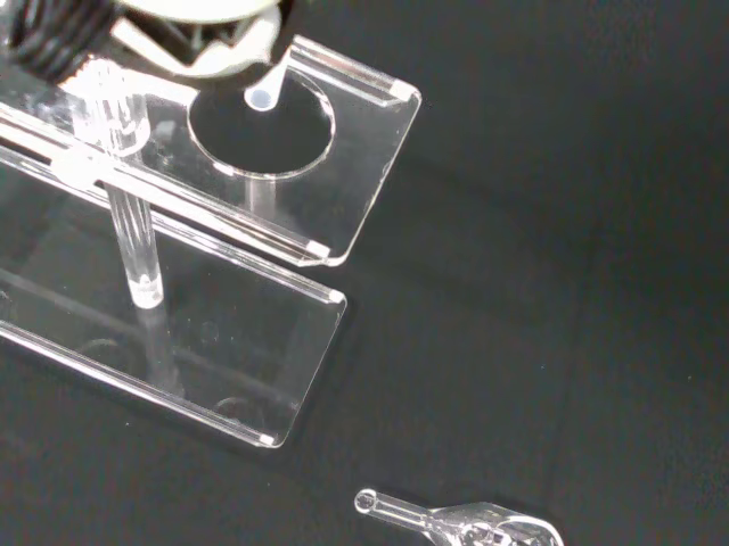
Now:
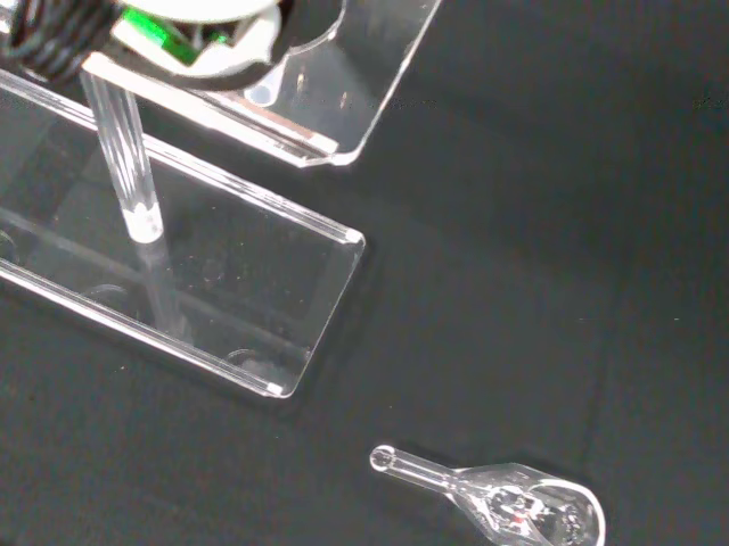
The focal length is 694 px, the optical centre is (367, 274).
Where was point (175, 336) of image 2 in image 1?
[175, 393]
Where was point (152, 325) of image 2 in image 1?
[153, 384]
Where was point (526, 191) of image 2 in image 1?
[490, 252]
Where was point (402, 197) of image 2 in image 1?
[379, 259]
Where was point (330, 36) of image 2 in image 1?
[322, 160]
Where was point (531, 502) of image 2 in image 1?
[500, 537]
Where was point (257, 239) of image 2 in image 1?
[249, 301]
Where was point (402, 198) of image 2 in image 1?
[379, 260]
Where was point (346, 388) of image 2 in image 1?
[332, 437]
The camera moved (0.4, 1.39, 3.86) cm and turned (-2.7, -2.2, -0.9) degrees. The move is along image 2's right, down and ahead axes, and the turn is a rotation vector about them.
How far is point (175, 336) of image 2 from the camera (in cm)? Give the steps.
Same point in image 1: (175, 393)
Lens distortion: small
Without the rotation = (175, 393) rotated by (2.7, 2.2, 0.9) degrees = (203, 356)
Shift in x = 203 − 175 = 28 px
Pixels from centre = 203 − 367 = -164 px
Depth = (focal length × move right − pixels from centre × move ahead) / shift = (694 × 0.4 − (-164) × 3.86) / 28 = (277.6 − (-633.04)) / 28 = 910.64 / 28 = 32.5 cm
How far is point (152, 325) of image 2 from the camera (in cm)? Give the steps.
Same point in image 1: (153, 384)
Lens distortion: small
Without the rotation = (153, 384) rotated by (2.7, 2.2, 0.9) degrees = (182, 347)
Shift in x = 182 − 152 = 30 px
Pixels from centre = 182 − 367 = -185 px
Depth = (focal length × move right − pixels from centre × move ahead) / shift = (694 × 0.4 − (-185) × 3.86) / 30 = (277.6 − (-714.1)) / 30 = 991.7 / 30 = 33.1 cm
